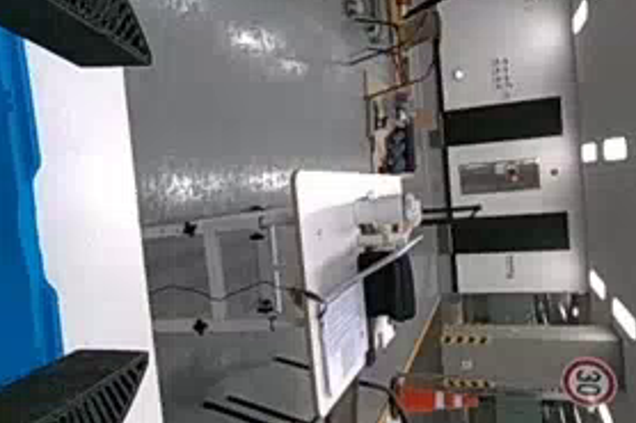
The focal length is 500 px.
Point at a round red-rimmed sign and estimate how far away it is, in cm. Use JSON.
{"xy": [589, 380], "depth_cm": 443.9}
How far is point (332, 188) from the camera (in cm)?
139.2
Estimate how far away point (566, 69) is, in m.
8.31
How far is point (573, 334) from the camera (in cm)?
739.8
